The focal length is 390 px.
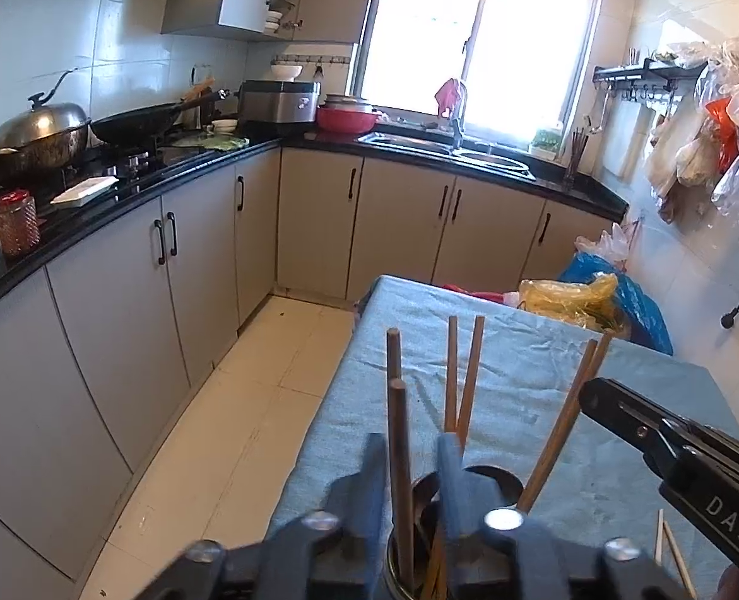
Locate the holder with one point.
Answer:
(448, 591)

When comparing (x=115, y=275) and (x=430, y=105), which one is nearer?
(x=115, y=275)

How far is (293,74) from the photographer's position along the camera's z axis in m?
1.382

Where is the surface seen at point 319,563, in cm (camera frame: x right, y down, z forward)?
(-1.1, 5.2, 6.4)

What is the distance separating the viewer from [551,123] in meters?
1.730

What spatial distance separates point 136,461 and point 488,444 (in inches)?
40.45

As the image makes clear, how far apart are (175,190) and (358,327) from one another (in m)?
0.727

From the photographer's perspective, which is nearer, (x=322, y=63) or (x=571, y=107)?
(x=571, y=107)

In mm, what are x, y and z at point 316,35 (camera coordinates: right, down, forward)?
(-317, -1403, 1689)

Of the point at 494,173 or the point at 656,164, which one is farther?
the point at 494,173

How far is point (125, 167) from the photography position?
85.4 centimetres

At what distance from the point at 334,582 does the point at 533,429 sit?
1.333 ft

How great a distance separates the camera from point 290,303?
1839 millimetres

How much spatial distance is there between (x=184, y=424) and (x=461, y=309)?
1033 mm

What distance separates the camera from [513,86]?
1.705 metres

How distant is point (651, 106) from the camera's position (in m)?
1.078

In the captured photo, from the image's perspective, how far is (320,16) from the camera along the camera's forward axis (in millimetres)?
1626

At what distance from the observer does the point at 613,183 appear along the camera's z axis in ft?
4.707
